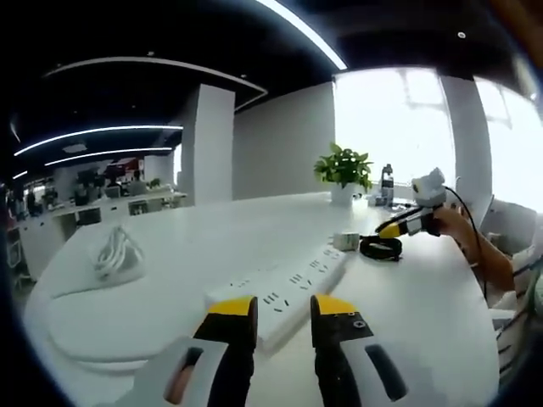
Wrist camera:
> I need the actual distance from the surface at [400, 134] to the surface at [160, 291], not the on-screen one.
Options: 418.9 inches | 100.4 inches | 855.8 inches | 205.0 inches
100.4 inches
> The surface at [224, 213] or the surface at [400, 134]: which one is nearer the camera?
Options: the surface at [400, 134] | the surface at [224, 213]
the surface at [224, 213]
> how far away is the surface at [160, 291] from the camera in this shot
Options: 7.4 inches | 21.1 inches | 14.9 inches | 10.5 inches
7.4 inches
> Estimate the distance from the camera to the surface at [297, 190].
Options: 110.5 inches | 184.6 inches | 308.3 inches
110.5 inches
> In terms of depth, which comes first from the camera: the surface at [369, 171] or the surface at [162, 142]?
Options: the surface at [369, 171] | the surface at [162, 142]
the surface at [369, 171]
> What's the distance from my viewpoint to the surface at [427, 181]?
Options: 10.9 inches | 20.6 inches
10.9 inches
